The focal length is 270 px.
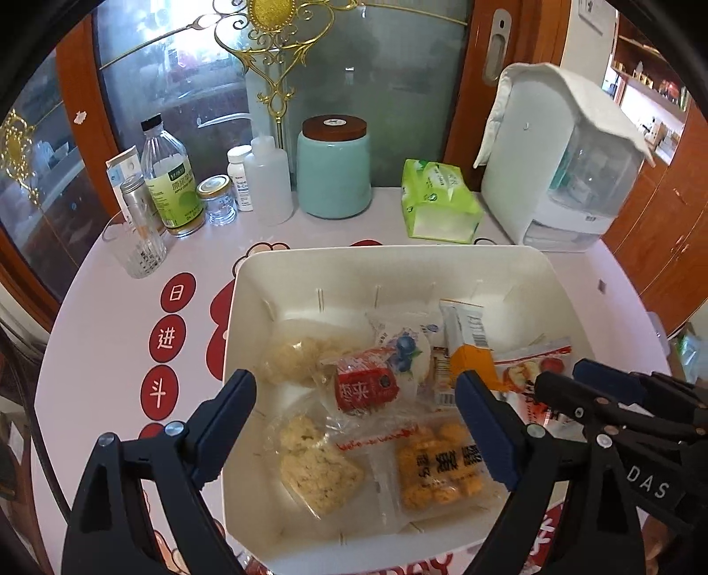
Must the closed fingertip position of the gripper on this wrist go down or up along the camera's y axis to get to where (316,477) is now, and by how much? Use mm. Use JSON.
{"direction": "down", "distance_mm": 97}

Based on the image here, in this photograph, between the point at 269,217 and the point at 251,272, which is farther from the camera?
the point at 269,217

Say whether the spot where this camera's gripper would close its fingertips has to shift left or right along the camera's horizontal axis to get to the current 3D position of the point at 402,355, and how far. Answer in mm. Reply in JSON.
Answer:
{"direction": "right", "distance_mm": 43}

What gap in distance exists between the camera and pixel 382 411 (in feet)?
0.629

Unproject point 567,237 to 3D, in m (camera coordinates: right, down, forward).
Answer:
(0.377, -0.109, 0.357)

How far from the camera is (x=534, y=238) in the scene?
0.358 metres

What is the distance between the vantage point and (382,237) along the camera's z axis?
36.9 cm

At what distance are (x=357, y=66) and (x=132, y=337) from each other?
49.1cm

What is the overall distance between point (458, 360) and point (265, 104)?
43.0 centimetres

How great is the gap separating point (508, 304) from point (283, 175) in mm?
339

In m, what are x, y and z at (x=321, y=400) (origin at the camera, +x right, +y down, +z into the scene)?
(-0.025, 0.081, 0.208)

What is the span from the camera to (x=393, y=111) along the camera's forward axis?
0.371 metres

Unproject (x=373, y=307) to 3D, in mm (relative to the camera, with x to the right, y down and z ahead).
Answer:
(23, 8, 295)

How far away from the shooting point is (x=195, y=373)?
24.4 cm

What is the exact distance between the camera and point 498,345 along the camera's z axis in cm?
27.6

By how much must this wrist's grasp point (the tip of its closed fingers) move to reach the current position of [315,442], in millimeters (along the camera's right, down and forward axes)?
(-29, 76, 60)

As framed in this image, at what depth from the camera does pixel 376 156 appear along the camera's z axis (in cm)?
44.0

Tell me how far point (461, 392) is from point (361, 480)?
0.437 ft

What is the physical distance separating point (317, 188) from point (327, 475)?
33.1 centimetres

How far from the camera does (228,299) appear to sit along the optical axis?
0.983 ft

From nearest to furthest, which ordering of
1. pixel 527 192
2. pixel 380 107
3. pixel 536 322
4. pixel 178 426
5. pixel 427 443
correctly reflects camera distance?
pixel 178 426 → pixel 427 443 → pixel 536 322 → pixel 527 192 → pixel 380 107

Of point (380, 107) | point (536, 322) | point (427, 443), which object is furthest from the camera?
point (380, 107)

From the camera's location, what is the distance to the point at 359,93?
0.338m

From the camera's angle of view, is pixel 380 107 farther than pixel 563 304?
Yes

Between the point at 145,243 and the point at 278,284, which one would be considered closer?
the point at 278,284

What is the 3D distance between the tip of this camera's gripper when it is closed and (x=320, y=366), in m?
0.093

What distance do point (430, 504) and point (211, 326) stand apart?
279 mm
